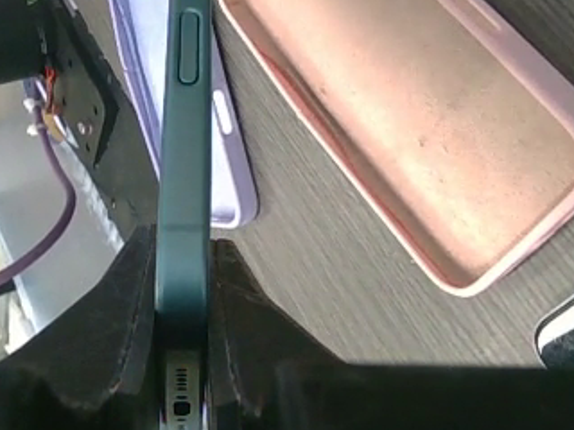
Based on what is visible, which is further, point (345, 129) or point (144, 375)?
point (345, 129)

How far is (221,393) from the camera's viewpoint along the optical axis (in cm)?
6.8

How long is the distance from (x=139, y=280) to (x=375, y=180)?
143 millimetres

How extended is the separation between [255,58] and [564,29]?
0.443ft

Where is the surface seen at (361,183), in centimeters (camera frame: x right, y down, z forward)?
(2.4, -1.1, 23.7)

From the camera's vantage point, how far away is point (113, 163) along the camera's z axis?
17.11 inches

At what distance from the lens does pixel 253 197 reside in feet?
1.028

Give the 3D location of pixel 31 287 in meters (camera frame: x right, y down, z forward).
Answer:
(-0.288, 0.082, 0.771)

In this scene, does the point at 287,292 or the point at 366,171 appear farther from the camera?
the point at 287,292

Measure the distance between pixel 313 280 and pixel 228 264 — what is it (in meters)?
0.183

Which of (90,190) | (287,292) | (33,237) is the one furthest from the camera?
(33,237)

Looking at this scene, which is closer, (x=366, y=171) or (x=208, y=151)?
(x=208, y=151)

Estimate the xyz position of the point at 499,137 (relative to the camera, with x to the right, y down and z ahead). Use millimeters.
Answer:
(57, -21, 197)

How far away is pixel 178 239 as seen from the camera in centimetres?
10.1

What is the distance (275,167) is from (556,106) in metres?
0.143

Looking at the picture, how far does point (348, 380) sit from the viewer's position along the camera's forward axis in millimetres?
35

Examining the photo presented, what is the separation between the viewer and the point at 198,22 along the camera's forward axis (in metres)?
0.121

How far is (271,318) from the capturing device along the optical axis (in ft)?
0.319

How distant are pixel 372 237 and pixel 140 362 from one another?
0.611ft

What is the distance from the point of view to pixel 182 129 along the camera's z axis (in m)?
0.110

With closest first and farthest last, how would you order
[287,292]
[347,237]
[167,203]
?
[167,203] → [347,237] → [287,292]

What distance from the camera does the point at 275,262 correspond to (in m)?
0.321
